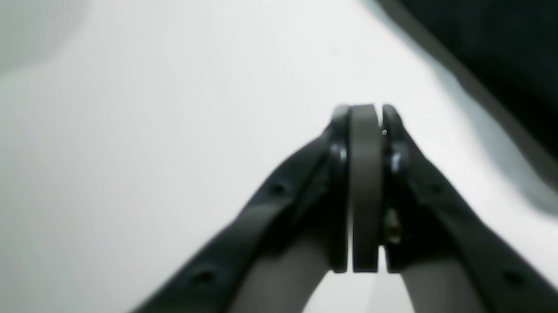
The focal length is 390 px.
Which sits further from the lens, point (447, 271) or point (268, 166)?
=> point (268, 166)
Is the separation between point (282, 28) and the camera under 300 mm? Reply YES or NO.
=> YES
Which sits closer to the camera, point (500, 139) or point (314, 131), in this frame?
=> point (500, 139)
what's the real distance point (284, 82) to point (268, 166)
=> roughly 50 mm
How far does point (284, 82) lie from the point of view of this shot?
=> roughly 228 mm
